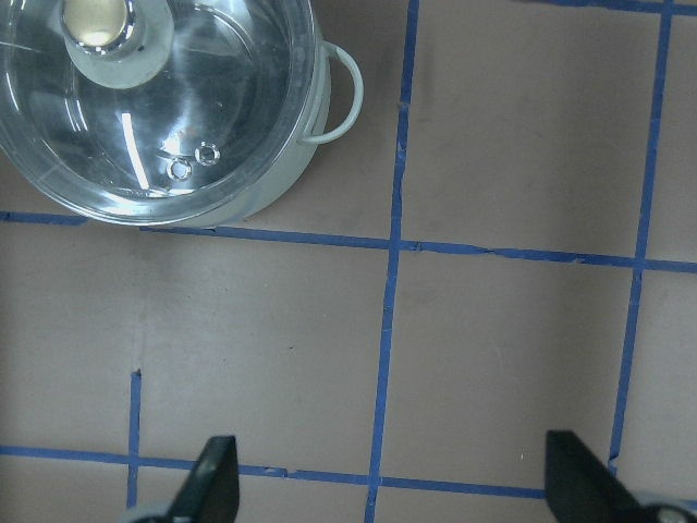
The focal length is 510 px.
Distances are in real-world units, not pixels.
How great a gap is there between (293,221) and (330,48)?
179 mm

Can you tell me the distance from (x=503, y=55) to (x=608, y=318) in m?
0.273

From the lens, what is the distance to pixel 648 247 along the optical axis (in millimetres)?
487

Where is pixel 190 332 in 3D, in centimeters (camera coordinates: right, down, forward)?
(-16.0, 7.1, 50.4)

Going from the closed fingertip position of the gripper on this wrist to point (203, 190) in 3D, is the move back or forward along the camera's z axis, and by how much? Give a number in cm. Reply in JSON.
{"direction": "forward", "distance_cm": 20.3}

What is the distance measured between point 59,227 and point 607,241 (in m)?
0.535

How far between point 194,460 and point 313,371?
6.04 inches

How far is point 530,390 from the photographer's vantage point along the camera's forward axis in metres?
0.501

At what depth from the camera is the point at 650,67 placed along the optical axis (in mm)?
473

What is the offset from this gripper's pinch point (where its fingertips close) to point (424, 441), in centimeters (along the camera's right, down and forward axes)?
(6.2, 12.3, 34.8)

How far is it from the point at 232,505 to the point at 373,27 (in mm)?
445

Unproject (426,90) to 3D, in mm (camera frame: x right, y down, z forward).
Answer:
(71, -161, 479)

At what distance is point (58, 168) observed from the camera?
0.370 m

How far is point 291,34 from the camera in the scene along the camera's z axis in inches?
13.88

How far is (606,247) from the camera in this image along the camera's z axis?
488mm

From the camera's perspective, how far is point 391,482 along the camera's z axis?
512 mm

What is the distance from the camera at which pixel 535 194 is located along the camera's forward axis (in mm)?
485

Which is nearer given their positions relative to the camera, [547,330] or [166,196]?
[166,196]

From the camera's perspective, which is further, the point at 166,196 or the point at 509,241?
the point at 509,241

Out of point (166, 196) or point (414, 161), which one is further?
point (414, 161)

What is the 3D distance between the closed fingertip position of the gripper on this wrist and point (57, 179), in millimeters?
325

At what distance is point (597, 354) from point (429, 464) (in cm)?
19.9

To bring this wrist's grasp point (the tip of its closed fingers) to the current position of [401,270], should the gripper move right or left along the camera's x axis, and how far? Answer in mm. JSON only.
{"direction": "right", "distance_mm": 38}

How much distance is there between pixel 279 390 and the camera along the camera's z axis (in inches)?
19.96

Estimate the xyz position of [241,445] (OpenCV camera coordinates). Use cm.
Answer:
(-11.1, 18.6, 51.2)
